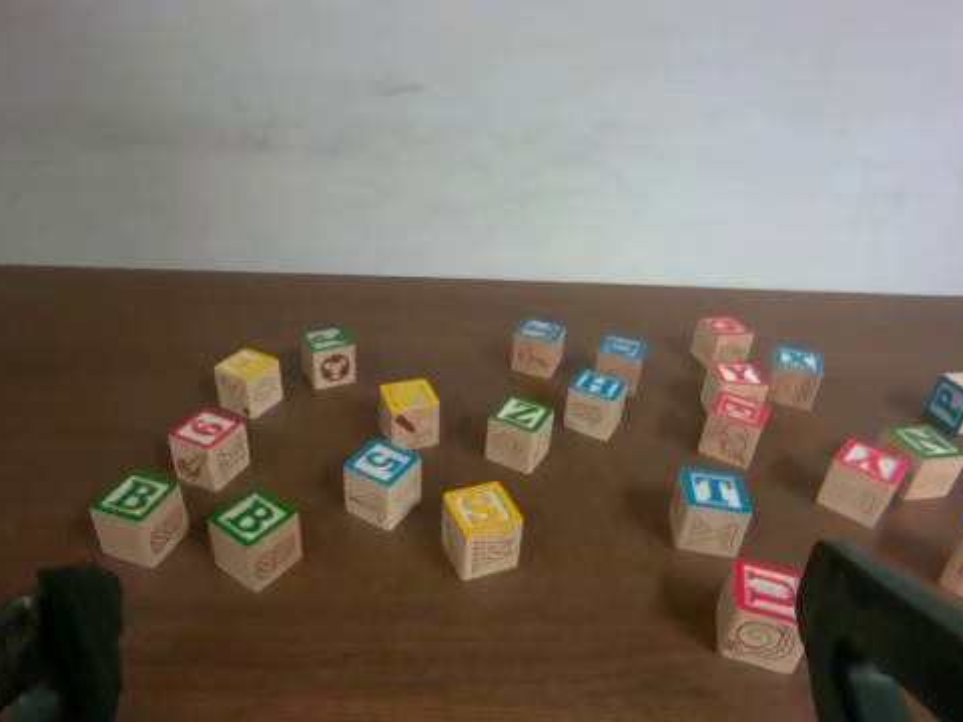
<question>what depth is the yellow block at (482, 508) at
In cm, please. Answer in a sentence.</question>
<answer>The distance between the lens and the yellow block at (482, 508) is 30.8 cm.</answer>
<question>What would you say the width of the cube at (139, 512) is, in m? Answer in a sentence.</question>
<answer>From the image, the width of the cube at (139, 512) is estimated at 0.045 m.</answer>
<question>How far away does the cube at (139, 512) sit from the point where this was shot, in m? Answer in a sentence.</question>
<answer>From the viewpoint of this photo, the cube at (139, 512) is 0.297 m away.</answer>
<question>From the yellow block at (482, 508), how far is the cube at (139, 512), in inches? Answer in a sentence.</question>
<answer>Measured point to point, the yellow block at (482, 508) and the cube at (139, 512) are 6.2 in apart.</answer>
